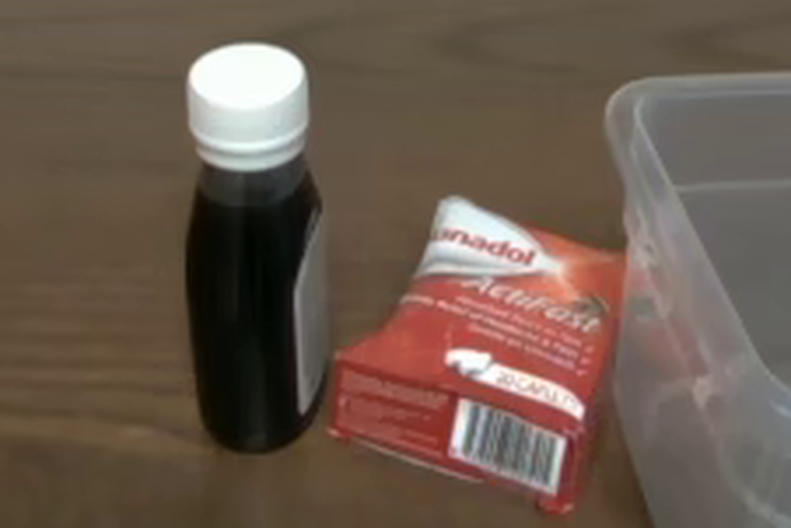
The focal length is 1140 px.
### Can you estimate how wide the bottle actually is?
3.5cm

